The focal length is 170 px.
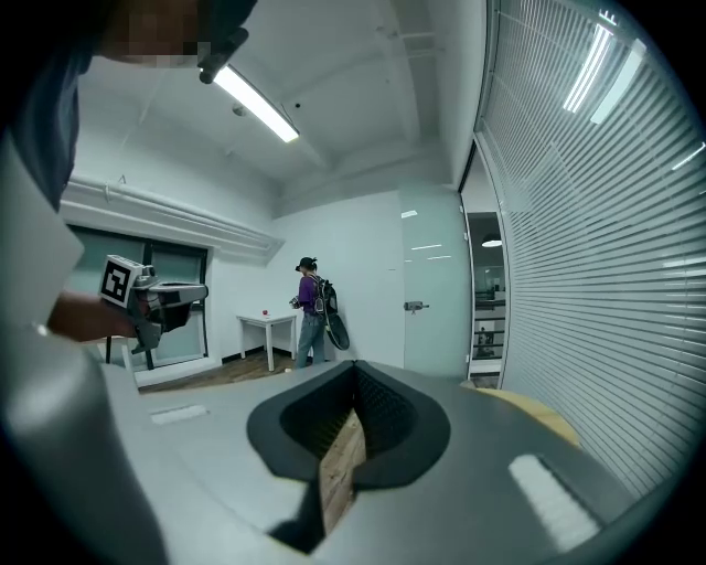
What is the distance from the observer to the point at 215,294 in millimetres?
2072

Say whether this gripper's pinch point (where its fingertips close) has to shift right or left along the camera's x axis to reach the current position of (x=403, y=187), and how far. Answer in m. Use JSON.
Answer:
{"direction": "right", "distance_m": 0.472}

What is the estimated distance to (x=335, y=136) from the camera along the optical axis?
1.938 metres

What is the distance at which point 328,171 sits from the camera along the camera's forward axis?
240.2 cm

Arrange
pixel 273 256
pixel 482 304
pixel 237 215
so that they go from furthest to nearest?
pixel 273 256 > pixel 237 215 > pixel 482 304

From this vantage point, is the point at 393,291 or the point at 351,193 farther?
the point at 351,193

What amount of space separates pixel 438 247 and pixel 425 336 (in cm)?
87.8

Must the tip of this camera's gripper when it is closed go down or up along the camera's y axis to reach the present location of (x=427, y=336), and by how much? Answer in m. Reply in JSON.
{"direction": "down", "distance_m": 0.484}

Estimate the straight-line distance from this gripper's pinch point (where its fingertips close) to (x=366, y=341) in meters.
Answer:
2.195

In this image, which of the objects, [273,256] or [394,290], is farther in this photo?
[273,256]

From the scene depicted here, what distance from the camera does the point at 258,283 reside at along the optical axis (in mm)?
2774

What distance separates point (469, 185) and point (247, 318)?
3.695m

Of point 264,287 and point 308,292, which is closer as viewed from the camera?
point 308,292

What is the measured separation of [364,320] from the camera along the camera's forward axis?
216.8 cm

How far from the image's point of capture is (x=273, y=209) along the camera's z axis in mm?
2837

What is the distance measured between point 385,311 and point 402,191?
139.5 centimetres

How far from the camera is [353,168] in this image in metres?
2.287

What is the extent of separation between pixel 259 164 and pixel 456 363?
13.300ft

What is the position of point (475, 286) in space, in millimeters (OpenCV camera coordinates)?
(1626, 88, 1973)

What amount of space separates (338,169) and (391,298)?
7.092ft

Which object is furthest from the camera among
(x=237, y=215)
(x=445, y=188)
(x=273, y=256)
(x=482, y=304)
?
(x=273, y=256)

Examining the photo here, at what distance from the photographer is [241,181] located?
2.177 metres

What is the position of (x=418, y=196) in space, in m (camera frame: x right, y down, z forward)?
(0.636, -0.841, 1.530)

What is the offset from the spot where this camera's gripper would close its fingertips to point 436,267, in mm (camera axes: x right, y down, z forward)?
(795, -173, 1431)

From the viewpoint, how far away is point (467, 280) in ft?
5.408

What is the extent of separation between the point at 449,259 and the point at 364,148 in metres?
2.099

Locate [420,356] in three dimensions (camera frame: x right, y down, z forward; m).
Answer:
(0.622, 0.739, 1.455)
